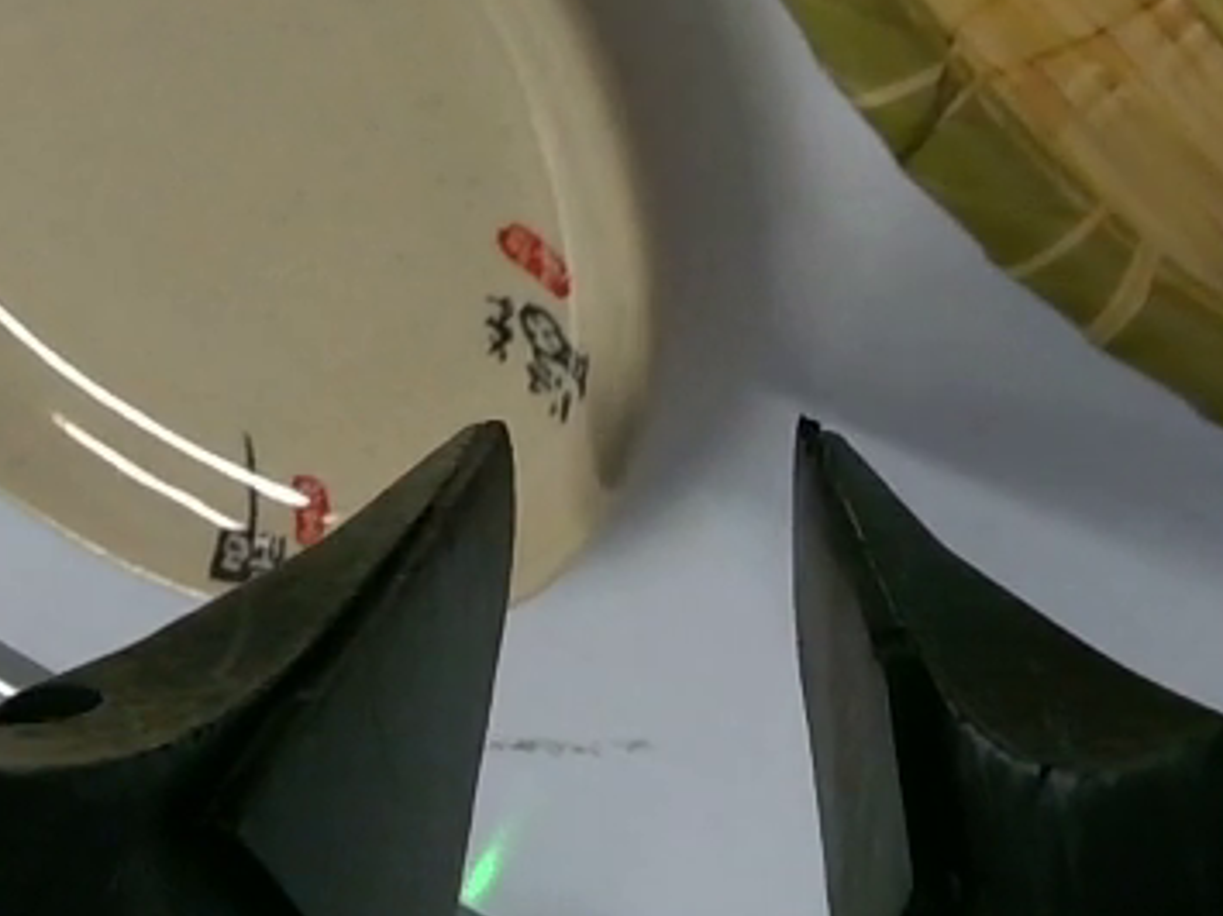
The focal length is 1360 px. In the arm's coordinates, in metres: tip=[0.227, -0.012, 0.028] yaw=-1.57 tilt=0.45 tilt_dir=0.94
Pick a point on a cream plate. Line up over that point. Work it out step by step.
Cream plate: pixel (105, 36)
Where the gripper would land: (712, 355)
Offset right in the picture ≈ -0.081 m
Offset up in the picture ≈ 0.030 m
Picture right, in the arm's axes = (cos(yaw), sin(yaw)) = (cos(-1.57), sin(-1.57)) = (0.001, -1.000)
Picture up, in the arm's axes = (-sin(yaw), cos(yaw)) = (1.000, 0.001)
Move = offset right × picture right + offset up × picture up = -0.081 × (0.001, -1.000) + 0.030 × (1.000, 0.001) = (0.030, 0.081) m
Goal = tip + move = (0.227, -0.012) + (0.030, 0.081) = (0.257, 0.069) m
Distance to move = √(0.030² + 0.081²) = 0.086 m
Lined up already (within 0.02 m)? 0.086 ≥ 0.02, so no
